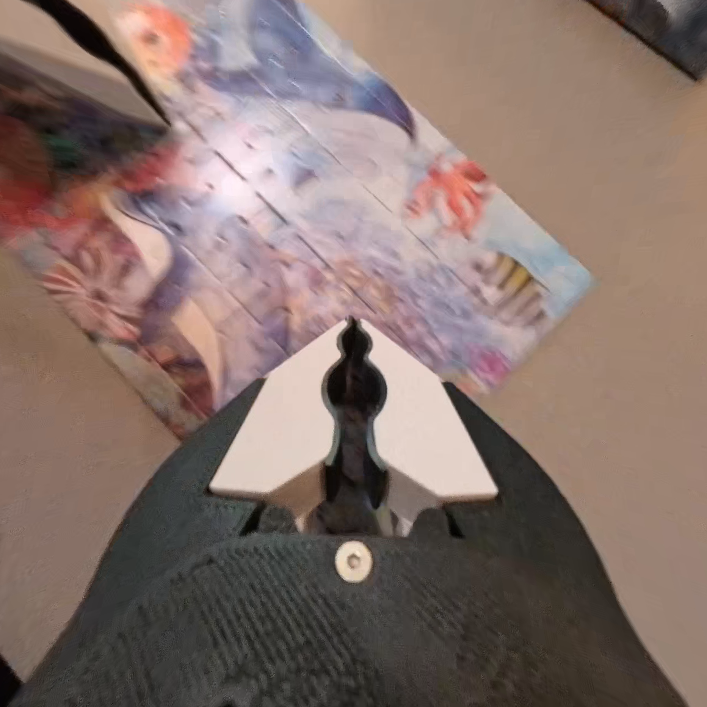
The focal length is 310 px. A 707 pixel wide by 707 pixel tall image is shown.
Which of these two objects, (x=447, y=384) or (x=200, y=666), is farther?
(x=447, y=384)

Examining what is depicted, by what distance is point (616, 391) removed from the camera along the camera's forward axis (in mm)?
163

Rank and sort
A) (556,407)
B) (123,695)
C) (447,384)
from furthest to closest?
(556,407) > (447,384) > (123,695)

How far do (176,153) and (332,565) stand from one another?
207mm

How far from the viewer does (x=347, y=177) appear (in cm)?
17.2

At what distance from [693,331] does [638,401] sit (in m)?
0.057

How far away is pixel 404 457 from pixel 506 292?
13.4 centimetres

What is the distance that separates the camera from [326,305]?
15.9 cm

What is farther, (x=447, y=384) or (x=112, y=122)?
(x=112, y=122)

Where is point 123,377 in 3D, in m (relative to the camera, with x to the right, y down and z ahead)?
(-0.109, 0.011, 0.146)

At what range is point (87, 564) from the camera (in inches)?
5.23

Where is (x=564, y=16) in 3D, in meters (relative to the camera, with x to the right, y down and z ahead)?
(0.145, -0.231, 0.206)

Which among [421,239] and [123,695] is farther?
[421,239]

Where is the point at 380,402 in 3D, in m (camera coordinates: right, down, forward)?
(0.008, 0.015, 0.097)

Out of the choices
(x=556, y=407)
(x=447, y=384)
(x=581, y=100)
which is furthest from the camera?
(x=581, y=100)

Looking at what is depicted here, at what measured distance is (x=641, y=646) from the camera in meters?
0.045

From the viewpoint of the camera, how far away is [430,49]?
7.56 inches

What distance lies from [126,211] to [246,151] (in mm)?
71

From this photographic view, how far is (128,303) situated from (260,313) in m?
0.064

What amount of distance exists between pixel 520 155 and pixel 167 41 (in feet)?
0.723

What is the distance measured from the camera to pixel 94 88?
0.142 m

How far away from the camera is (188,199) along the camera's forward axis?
162 millimetres

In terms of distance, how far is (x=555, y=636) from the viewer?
0.043 m
